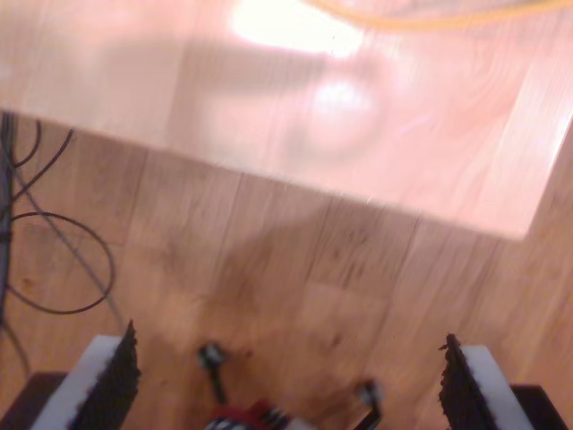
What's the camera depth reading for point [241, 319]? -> I'd say 38.2 inches.
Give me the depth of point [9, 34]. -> Somewhere near 10.8 inches.
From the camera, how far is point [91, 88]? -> That's 11.4 inches.
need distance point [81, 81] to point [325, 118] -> Somewhere around 5.1 inches.
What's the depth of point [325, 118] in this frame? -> 12.0 inches.
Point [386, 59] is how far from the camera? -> Somewhere near 11.7 inches.
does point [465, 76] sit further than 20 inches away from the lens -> Nope.
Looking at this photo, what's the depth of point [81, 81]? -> Depth: 11.3 inches.
